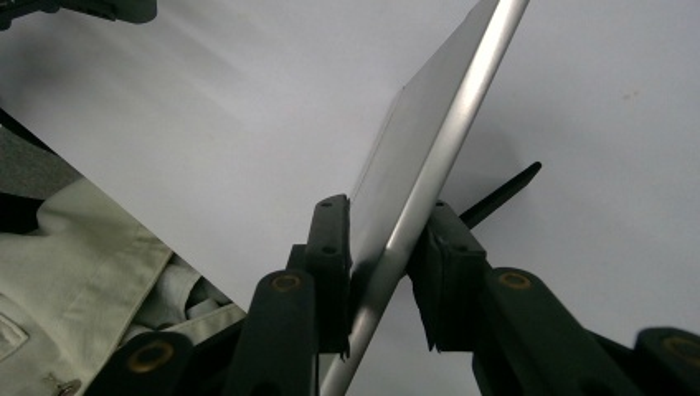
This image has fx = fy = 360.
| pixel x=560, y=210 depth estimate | 0.22 m |
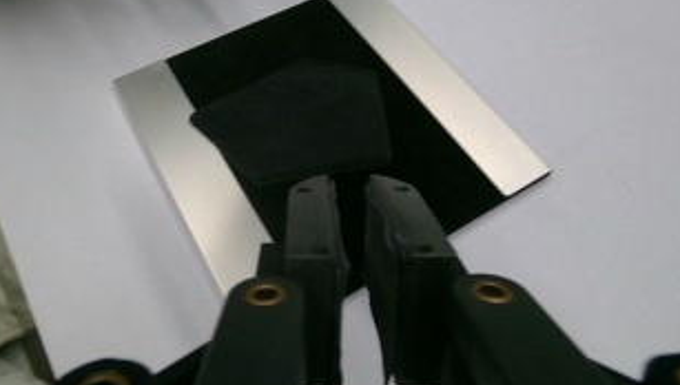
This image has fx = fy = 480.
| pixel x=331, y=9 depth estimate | 0.28 m |
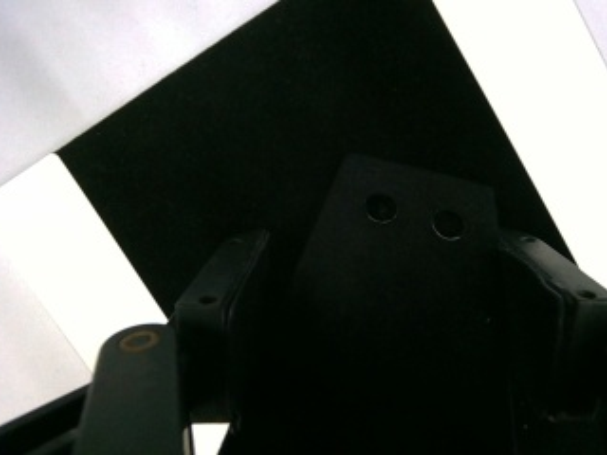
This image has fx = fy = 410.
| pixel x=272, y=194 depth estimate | 0.11 m |
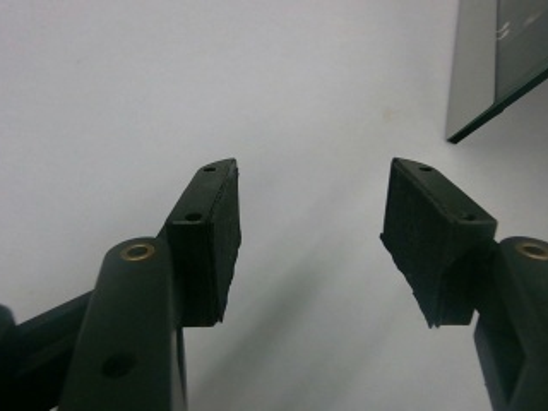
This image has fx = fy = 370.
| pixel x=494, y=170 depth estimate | 0.17 m |
